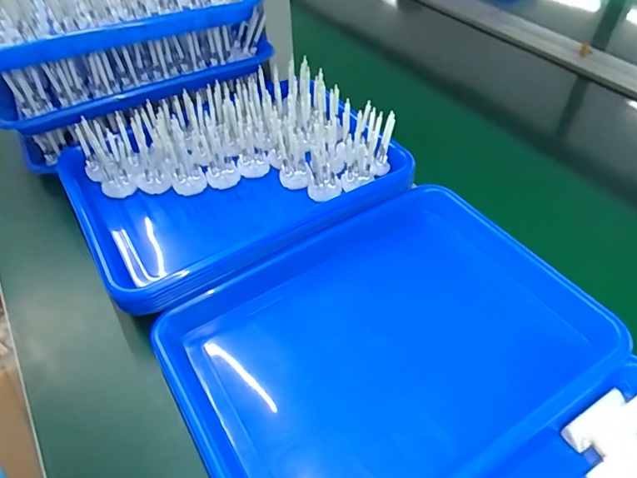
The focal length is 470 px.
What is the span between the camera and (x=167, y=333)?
404 mm

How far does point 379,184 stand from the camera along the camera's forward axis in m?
0.49

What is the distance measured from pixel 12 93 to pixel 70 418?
53.1 cm

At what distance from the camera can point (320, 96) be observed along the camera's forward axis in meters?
0.55

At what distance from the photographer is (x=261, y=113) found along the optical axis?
1.823 ft

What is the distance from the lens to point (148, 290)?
0.40m

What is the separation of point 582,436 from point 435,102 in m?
0.66

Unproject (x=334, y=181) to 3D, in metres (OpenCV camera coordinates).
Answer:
(0.017, -0.061, 0.503)

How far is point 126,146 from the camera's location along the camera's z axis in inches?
20.17

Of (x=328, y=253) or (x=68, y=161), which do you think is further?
(x=68, y=161)

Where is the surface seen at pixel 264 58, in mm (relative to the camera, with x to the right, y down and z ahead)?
(-67, -223, 582)

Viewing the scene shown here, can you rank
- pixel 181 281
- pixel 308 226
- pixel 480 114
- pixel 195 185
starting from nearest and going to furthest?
pixel 181 281, pixel 308 226, pixel 195 185, pixel 480 114

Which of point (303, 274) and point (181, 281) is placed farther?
point (303, 274)

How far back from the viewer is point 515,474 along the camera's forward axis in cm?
32.9

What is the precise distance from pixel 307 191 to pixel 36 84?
0.33 meters

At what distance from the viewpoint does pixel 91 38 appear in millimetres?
483

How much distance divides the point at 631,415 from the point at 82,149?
0.57 m

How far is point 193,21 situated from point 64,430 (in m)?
0.67

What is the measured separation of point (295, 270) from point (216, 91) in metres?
0.23

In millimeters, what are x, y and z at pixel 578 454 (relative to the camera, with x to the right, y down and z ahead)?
(189, 157, 342)

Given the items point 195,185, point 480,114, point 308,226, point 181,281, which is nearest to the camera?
point 181,281

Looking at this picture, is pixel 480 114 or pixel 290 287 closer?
pixel 290 287

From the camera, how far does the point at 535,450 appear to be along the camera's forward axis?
0.34 metres
